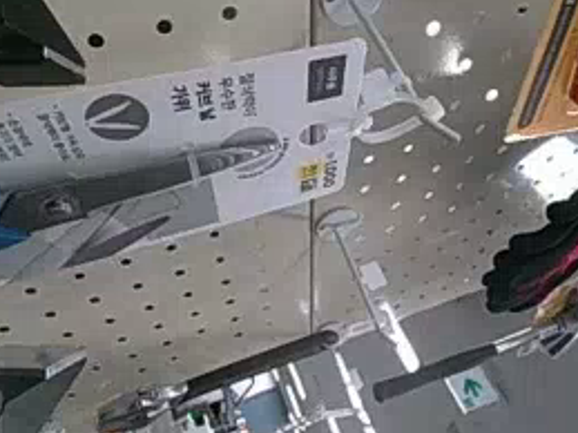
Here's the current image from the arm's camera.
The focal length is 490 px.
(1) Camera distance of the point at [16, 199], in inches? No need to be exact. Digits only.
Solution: 6
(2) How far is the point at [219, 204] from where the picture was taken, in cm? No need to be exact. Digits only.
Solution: 18
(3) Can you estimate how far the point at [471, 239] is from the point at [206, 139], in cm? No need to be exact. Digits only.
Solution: 37
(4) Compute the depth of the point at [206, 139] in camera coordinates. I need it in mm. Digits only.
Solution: 152
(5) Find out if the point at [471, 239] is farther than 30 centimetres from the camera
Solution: yep
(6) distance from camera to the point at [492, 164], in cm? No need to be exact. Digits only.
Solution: 38
